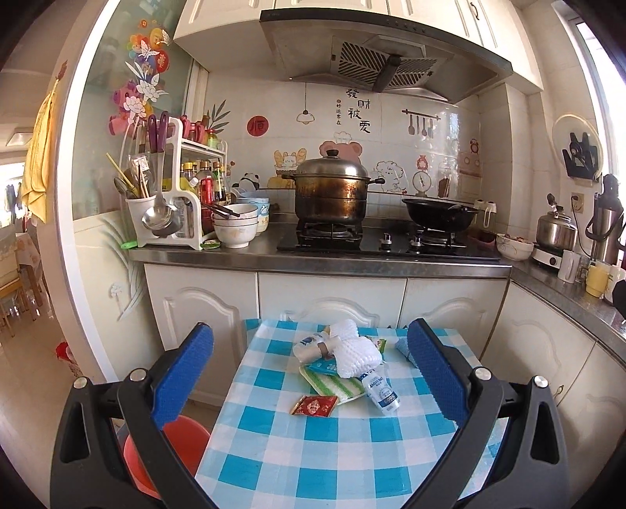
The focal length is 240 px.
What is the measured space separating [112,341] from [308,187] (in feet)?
2.754

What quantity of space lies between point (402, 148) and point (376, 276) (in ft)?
2.384

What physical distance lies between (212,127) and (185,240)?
72.7 cm

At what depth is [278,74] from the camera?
3.003ft

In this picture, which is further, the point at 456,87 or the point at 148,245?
the point at 456,87

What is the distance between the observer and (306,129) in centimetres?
99.7

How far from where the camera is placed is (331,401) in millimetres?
357

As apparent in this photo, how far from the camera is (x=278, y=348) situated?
0.551 meters

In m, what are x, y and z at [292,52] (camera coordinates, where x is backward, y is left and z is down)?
(-0.671, 0.066, -0.776)

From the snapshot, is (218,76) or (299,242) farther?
(218,76)

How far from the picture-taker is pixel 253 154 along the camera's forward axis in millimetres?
1038

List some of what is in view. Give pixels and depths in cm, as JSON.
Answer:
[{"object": "blue-and-white checked tablecloth", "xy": [313, 450], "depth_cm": 29.0}]

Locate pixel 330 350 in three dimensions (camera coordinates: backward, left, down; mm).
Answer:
(-465, -43, 194)

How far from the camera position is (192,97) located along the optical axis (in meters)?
0.870

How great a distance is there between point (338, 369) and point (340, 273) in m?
0.260

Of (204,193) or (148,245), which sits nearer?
(148,245)

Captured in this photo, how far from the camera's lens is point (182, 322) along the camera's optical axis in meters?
0.699

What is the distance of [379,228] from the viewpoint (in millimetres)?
1024
